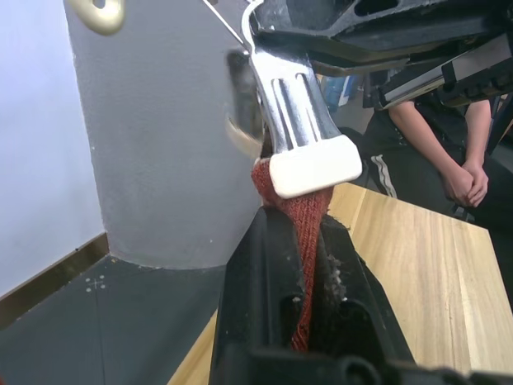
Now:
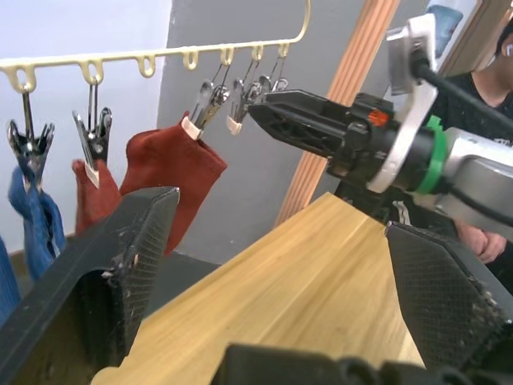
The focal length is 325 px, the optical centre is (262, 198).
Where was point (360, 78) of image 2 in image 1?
hidden
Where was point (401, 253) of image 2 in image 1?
on the gripper
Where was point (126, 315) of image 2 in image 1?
on the gripper
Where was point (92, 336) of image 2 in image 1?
on the gripper
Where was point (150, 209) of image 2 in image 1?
on the gripper
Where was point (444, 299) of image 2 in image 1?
on the gripper
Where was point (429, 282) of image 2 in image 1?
on the gripper
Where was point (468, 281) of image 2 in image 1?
on the gripper
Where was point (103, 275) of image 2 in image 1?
on the gripper
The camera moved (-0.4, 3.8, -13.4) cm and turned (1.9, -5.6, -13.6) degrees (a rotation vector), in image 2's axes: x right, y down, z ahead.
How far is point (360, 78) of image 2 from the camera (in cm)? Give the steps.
Same point in image 1: hidden, so can't triangulate
Depth by eye ≈ 48.1 cm
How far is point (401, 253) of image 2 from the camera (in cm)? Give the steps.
Same point in image 1: it moves with the camera, so can't triangulate
Depth by eye ≈ 9.9 cm
